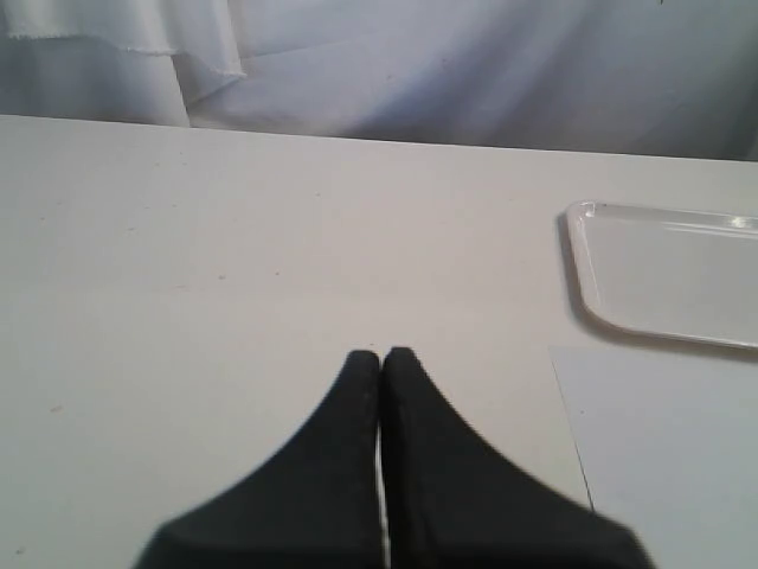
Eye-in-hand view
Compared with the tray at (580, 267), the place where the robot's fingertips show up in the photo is lower.
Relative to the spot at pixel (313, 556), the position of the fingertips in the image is higher.
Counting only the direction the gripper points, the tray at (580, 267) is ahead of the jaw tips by 342 mm.
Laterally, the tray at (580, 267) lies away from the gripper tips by 164 mm to the right.
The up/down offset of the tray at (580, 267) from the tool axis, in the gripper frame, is 102 mm down.
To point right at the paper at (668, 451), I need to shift 161 mm to the right and 145 mm down.
